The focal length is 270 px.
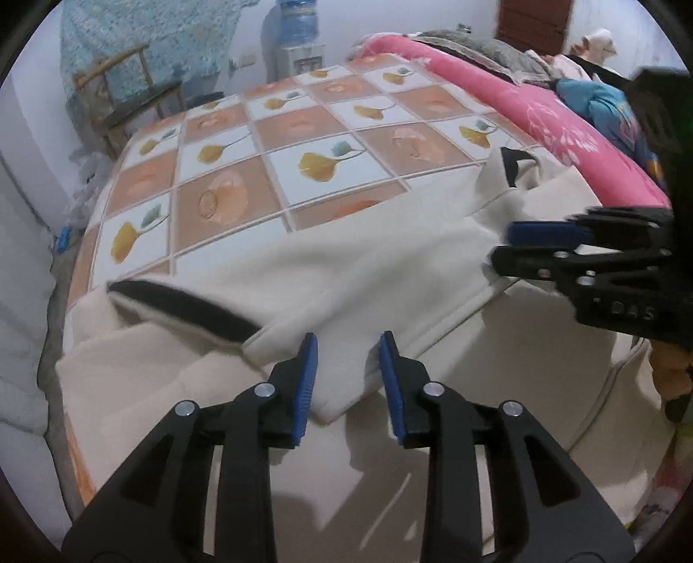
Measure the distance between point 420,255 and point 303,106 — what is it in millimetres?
297

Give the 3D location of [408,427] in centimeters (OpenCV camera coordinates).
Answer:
(1.7, 4.2, 6.5)

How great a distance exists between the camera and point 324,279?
14.2 centimetres

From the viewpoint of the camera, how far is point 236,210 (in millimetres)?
200

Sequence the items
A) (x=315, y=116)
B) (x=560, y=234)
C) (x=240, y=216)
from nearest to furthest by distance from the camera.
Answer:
1. (x=560, y=234)
2. (x=240, y=216)
3. (x=315, y=116)

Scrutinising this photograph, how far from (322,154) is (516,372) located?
0.24 metres

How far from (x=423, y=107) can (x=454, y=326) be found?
0.32 meters

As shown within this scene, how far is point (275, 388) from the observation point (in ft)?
0.25

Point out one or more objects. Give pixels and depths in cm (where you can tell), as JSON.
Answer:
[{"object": "water dispenser", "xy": [299, 26]}, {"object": "tiled sheet", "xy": [259, 151], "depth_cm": 24.8}, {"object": "wooden chair", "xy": [129, 95]}, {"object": "large cream fleece garment", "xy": [368, 269], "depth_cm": 13.6}, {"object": "pink rolled blanket", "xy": [497, 103], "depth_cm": 31.3}]

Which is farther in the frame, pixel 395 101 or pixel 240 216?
pixel 395 101

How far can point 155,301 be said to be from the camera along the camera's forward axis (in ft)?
0.40

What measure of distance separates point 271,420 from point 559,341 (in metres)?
0.16

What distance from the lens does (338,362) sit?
0.12m

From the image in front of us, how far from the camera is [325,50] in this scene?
4.265ft

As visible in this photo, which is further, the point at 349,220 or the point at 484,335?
the point at 349,220

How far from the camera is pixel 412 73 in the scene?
0.36m

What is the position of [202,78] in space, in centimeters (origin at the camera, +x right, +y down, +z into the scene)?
(-91.0, -124.3, 113.6)

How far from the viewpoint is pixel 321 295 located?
131 millimetres
